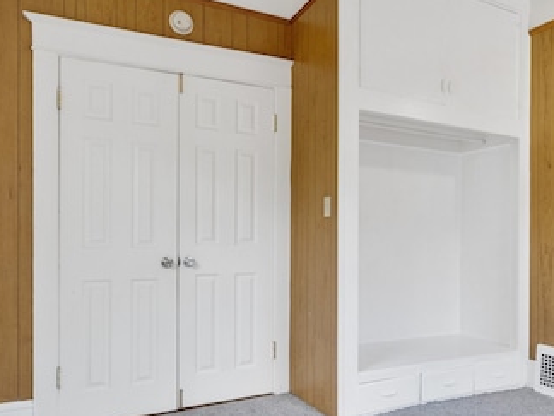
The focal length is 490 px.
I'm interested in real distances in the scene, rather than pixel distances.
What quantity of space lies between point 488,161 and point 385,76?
131cm

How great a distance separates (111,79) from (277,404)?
2.23 m

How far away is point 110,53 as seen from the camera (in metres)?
3.08

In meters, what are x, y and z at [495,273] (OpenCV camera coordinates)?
(1.71, 0.51, 3.62)

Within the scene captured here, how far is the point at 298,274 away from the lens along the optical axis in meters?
3.33

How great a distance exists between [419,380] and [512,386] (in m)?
0.81

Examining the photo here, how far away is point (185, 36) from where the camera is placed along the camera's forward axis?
10.8 ft

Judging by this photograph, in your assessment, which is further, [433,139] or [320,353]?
[433,139]

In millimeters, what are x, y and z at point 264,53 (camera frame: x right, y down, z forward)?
(-65, -1053, 3504)

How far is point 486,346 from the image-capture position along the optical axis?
3461mm

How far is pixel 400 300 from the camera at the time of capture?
380 centimetres

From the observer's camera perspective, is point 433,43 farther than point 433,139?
No

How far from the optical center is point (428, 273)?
387cm

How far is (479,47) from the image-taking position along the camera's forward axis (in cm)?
334

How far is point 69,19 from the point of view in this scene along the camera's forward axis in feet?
9.99

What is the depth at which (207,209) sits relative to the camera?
3.27m

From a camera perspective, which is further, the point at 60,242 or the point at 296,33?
the point at 296,33

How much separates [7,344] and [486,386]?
2950 mm

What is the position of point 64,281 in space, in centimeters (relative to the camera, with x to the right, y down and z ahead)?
(-117, 42, 293)

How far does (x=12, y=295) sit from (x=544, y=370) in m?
3.36

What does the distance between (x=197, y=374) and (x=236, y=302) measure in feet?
1.68
